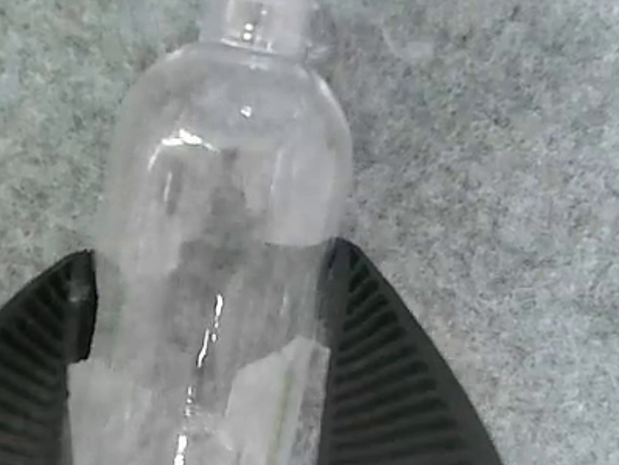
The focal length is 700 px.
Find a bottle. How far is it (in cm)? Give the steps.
Location: (195, 408)
Edges: (98, 235), (321, 264)
Size in pixels = √((321 − 98)² + (264 − 235)²) = 225 px
Actual size ≈ 4.4 cm
Distance from the camera = focal length × actual size ÷ size in pixels = 700 × 4.4 ÷ 225 = 13.7 cm
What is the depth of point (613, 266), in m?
0.171
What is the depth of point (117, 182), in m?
0.135
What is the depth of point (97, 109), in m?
0.135
